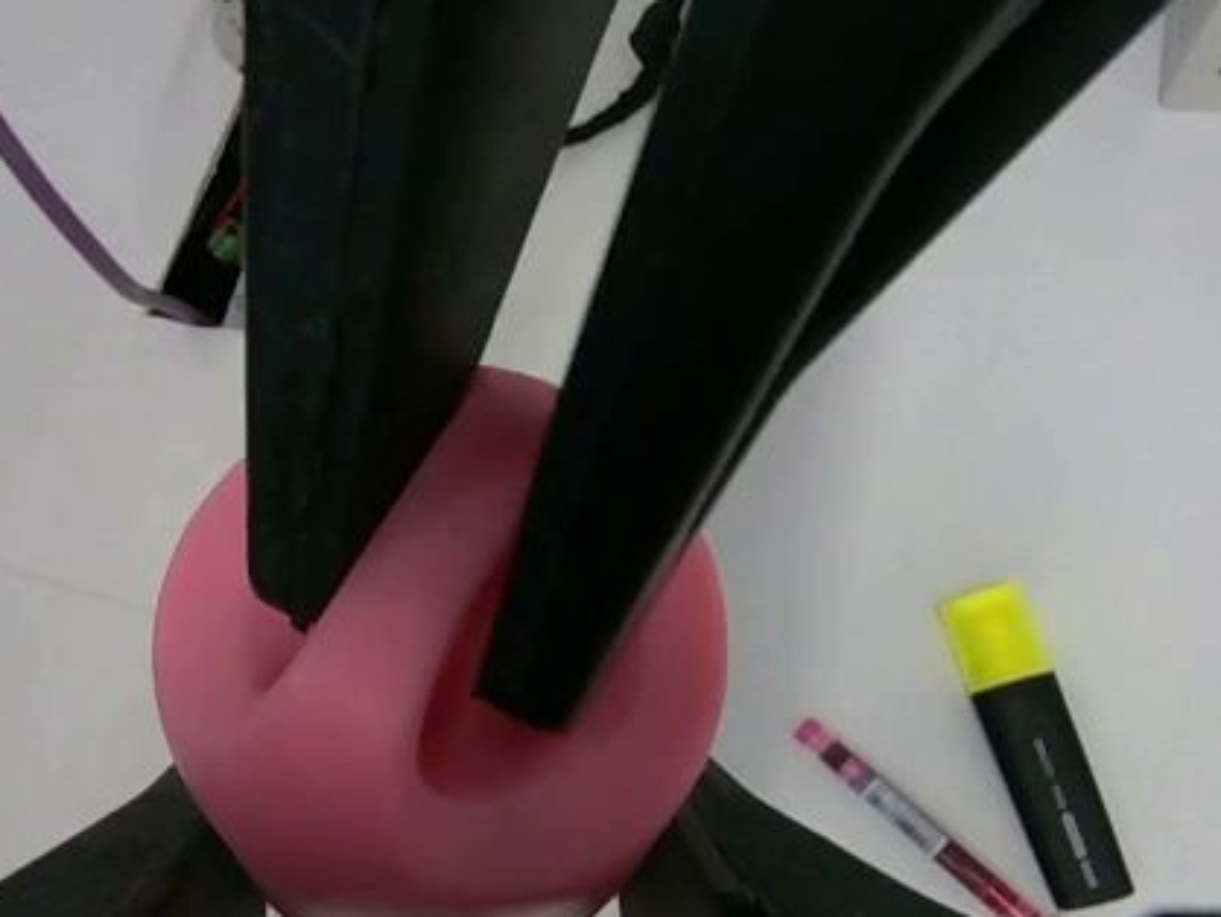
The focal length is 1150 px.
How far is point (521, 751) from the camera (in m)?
0.076
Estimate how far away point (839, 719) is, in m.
0.396
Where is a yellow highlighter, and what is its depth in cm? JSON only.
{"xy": [994, 641], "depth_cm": 37.8}
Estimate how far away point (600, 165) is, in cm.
47.9
